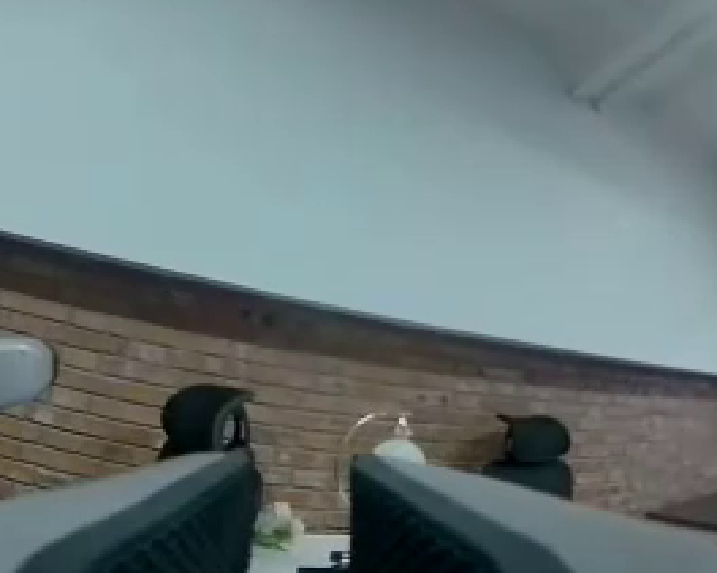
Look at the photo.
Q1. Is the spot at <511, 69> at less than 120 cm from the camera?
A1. no

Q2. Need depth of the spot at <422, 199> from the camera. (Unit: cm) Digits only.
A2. 140.1

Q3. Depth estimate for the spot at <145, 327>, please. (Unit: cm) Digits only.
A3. 108.3

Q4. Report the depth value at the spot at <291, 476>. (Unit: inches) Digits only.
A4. 46.0

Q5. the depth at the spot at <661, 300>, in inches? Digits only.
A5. 75.7

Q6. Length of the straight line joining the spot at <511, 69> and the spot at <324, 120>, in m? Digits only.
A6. 1.128

